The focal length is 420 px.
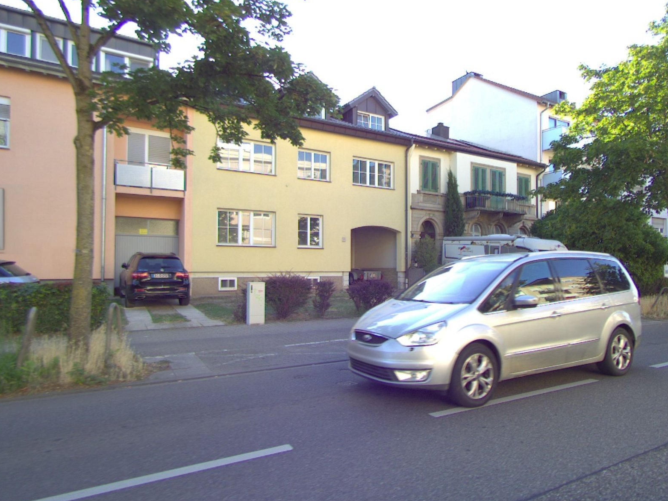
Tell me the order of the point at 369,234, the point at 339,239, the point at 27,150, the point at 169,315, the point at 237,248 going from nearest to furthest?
the point at 169,315 < the point at 27,150 < the point at 237,248 < the point at 339,239 < the point at 369,234

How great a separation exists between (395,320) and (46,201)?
14671 mm

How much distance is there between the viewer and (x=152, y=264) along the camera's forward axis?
507 inches

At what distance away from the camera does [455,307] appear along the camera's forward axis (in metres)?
4.95

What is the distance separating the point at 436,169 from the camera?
23.7 metres

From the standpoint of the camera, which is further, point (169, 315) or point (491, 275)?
point (169, 315)

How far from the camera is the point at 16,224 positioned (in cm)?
1454

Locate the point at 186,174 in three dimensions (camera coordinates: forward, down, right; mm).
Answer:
(17213, -2948, -5913)

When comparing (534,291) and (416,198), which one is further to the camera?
(416,198)

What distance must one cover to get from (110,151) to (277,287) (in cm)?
1019

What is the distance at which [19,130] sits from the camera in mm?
14625

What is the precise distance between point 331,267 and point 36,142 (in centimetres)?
1225

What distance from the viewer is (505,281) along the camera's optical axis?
5.14 metres

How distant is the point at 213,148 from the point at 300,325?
4.29m

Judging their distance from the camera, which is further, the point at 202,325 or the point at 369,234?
the point at 369,234

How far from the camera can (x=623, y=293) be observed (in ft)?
20.1

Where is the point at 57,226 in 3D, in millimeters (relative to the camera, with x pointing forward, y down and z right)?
(15057, -791, -9675)

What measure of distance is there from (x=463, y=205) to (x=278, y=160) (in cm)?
1086

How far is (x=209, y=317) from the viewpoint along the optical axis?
36.0ft

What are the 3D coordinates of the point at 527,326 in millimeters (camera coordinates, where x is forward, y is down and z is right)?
(4931, 867, 2301)

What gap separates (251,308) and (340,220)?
10.6 meters

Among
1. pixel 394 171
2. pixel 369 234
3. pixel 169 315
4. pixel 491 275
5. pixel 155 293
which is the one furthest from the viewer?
pixel 369 234

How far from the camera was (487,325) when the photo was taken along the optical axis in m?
4.65
